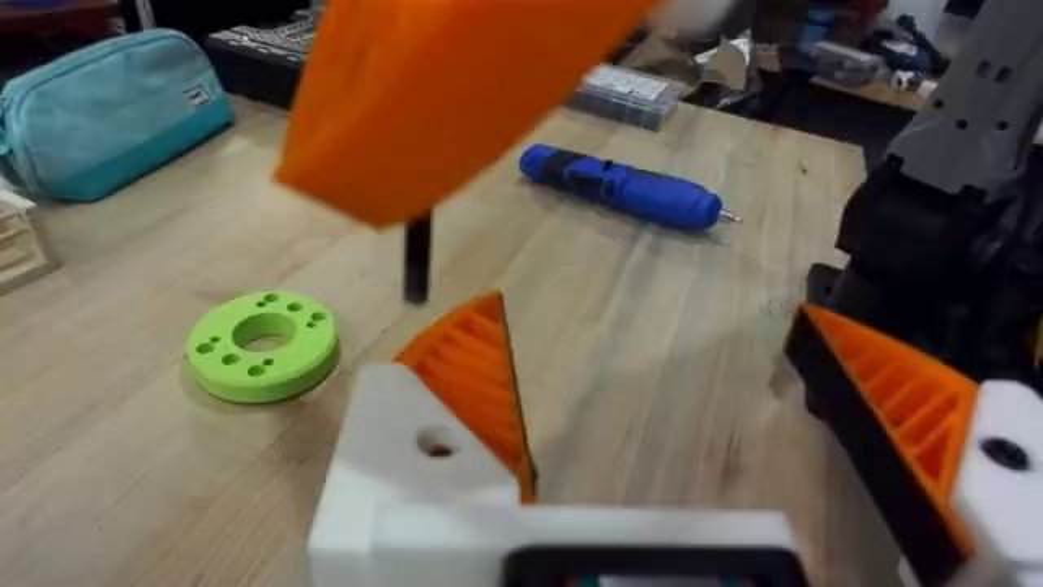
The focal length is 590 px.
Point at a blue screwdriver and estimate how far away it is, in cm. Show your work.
Pixel: (620, 185)
Edge pixels: (518, 164), (733, 218)
Apparent span = sqrt((733 - 518)^2 + (218 - 164)^2) = 222 px
True span ≈ 22.8 cm
Distance from the camera = focal length * true span / apparent span = 590 * 22.8 / 222 = 60.6 cm
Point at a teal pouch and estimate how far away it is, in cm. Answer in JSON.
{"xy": [106, 98], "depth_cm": 50.8}
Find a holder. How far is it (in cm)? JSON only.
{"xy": [303, 349], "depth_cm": 36.5}
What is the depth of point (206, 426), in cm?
33.7
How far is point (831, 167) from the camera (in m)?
0.757
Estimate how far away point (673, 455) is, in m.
0.361
